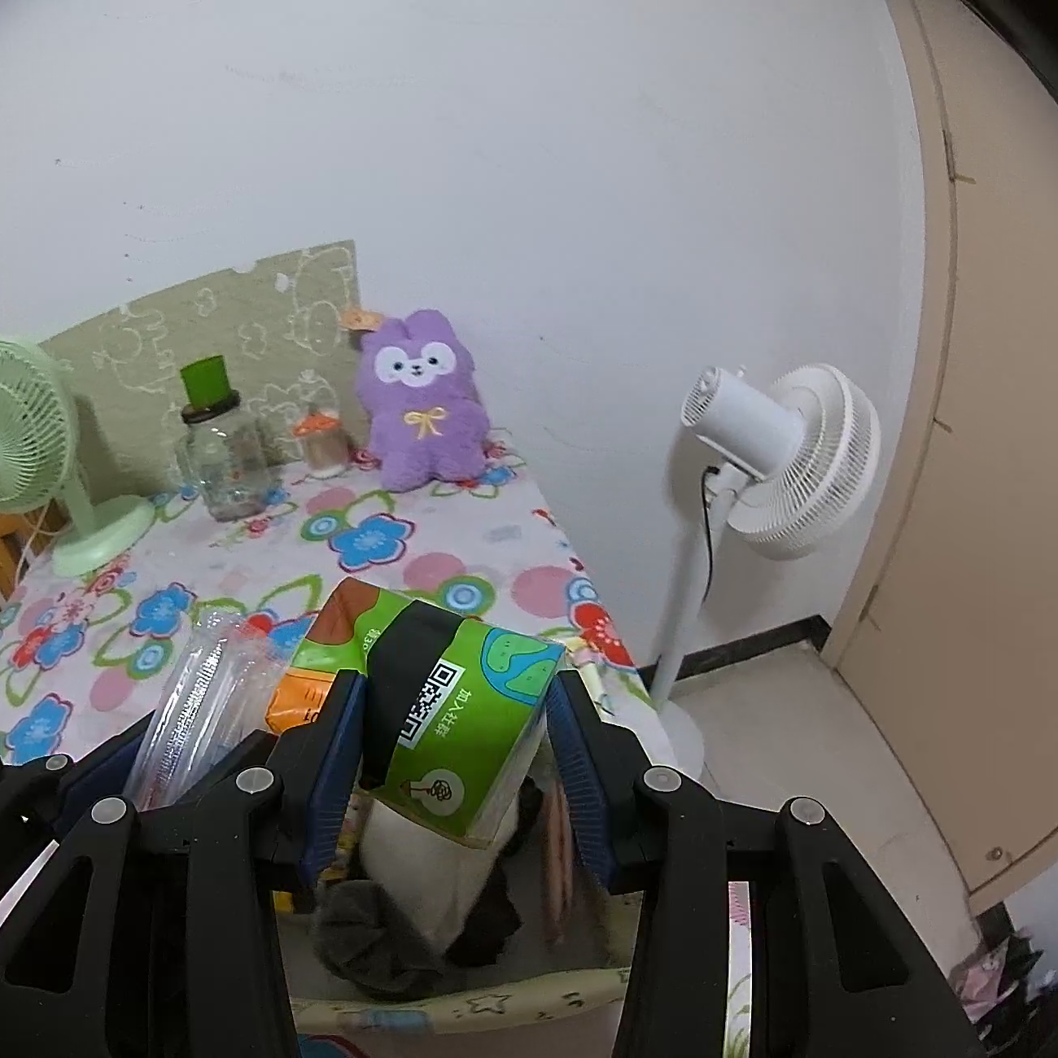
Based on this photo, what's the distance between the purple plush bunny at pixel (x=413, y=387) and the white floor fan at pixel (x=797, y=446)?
Looks like 48.8cm.
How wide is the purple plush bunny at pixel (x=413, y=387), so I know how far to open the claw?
Somewhere near 12.3cm.
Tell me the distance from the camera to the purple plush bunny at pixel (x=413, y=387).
Roughly 52.5cm.
